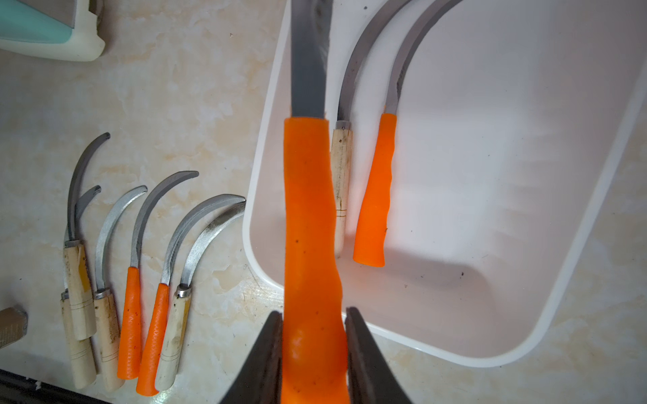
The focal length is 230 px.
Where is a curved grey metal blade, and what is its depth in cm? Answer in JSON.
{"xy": [234, 212], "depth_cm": 28.9}
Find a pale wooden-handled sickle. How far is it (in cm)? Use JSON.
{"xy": [178, 313], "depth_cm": 30.0}
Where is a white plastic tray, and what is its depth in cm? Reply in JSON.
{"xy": [524, 90], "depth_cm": 21.2}
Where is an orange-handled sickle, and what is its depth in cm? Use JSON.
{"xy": [376, 204], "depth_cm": 22.5}
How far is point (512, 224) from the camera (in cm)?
21.0
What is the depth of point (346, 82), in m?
0.24
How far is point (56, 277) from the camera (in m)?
0.36
